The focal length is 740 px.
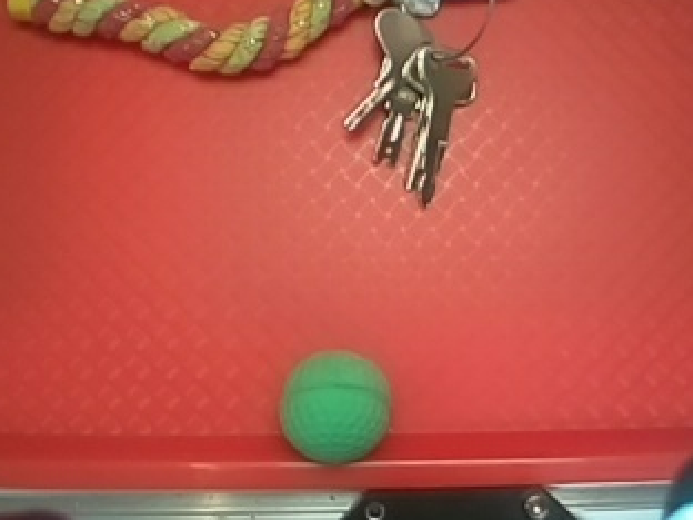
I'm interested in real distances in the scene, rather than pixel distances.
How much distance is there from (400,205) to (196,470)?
0.403 feet

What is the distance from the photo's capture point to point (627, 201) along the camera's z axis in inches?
10.83

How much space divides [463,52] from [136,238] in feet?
0.472

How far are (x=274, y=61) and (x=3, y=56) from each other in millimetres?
110

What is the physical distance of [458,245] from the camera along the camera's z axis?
0.909 feet

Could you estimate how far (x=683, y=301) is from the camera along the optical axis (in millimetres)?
270

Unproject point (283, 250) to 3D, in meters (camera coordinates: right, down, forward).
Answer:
(-0.024, -0.004, 0.281)

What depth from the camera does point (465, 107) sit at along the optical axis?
282 mm

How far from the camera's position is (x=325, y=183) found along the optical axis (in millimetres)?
283

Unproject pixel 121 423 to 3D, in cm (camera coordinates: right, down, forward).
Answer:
(-8.5, 6.1, 27.8)

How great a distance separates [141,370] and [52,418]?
0.128 ft

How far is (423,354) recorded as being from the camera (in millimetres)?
274

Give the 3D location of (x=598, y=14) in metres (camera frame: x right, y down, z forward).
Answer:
(0.098, -0.097, 0.283)

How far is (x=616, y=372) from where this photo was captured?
269 millimetres

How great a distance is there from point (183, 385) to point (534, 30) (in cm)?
19.2

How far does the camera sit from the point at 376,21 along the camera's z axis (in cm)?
27.5

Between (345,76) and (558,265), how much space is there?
0.358ft

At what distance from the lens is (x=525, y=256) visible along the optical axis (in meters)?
0.275
